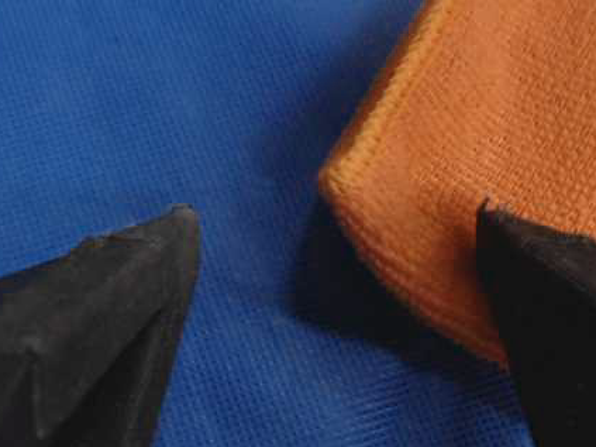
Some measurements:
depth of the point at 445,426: 0.161 meters
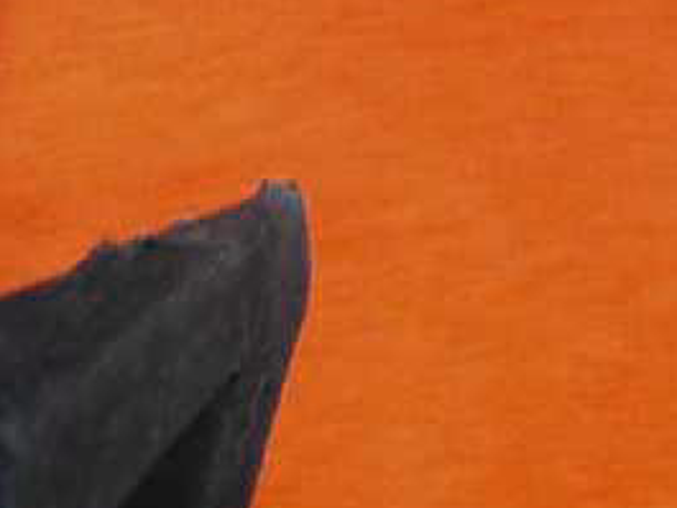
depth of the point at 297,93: 0.245 meters
